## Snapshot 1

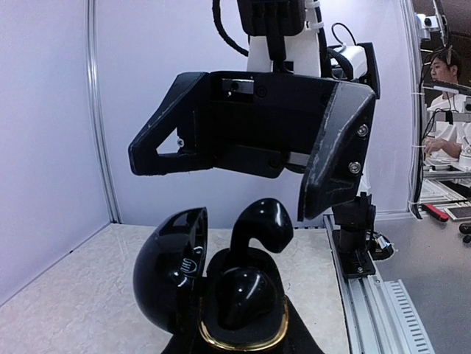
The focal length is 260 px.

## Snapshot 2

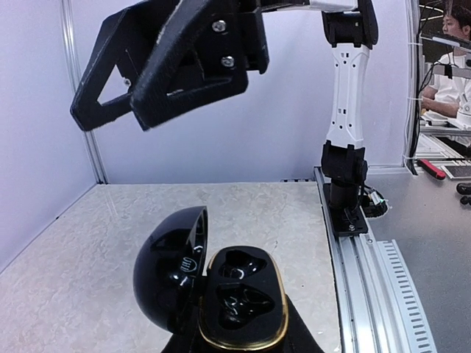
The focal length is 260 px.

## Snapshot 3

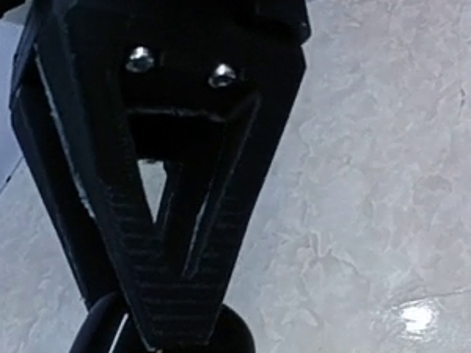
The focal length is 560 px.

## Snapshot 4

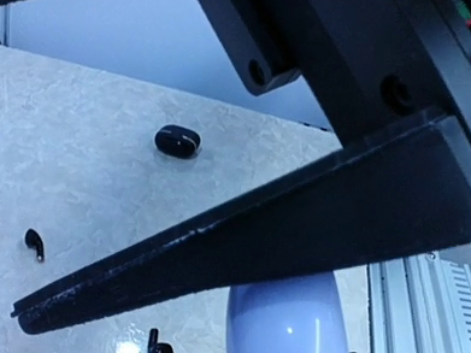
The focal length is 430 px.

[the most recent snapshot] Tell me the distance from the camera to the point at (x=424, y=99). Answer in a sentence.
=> Seen from the camera, the point at (x=424, y=99) lies at a depth of 2.3 inches.
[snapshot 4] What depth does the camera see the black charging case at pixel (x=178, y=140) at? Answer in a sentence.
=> The picture puts the black charging case at pixel (x=178, y=140) at a depth of 20.1 inches.
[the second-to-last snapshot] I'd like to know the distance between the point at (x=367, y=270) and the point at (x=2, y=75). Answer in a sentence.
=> Going straight from the point at (x=367, y=270) to the point at (x=2, y=75) covers 26.8 inches.
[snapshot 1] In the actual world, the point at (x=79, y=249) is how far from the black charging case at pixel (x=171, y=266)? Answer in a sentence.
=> The point at (x=79, y=249) and the black charging case at pixel (x=171, y=266) are 29.7 inches apart.
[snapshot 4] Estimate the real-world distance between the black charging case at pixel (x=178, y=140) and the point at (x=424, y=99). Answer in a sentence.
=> In the real scene, the black charging case at pixel (x=178, y=140) and the point at (x=424, y=99) are separated by 18.2 inches, point to point.
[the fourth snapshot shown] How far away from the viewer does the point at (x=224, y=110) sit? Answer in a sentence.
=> The picture puts the point at (x=224, y=110) at a depth of 25.6 inches.
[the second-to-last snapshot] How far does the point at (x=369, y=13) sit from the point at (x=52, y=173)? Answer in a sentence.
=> Between the point at (x=52, y=173) and the point at (x=369, y=13), the distance is 20.4 inches.
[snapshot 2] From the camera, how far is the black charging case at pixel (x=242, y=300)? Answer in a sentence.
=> Looking through the camera, the black charging case at pixel (x=242, y=300) is about 2.9 inches away.
